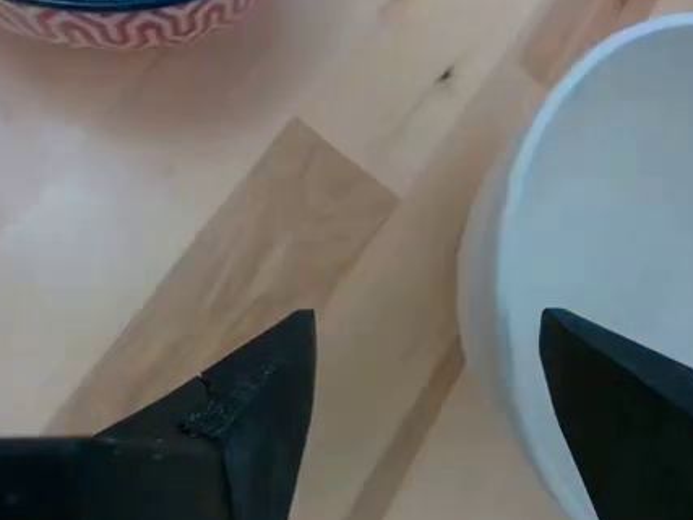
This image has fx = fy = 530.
In tool terms, how much left/right and up/down until the tool tip points at the white bowl near (685, 212) (centimetres)?
=> 10.0 cm right and 0.1 cm up
What's the remaining forward stroke to the white bowl near (685, 212) (centimetres)?
=> 8.6 cm
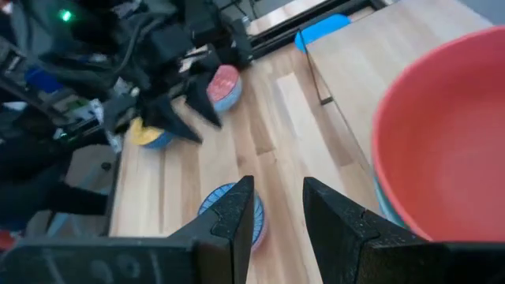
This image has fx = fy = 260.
What's the remaining forward stroke to the red bowl near (439, 134) (centimetres)?
=> 8.4 cm
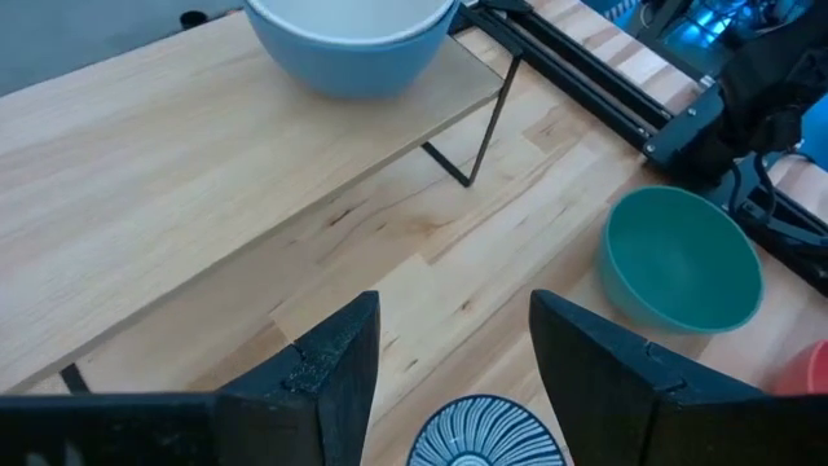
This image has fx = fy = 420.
What's the remaining forward stroke to the blue-white patterned bowl near (481, 432) (centimetres)?
=> 16.8 cm
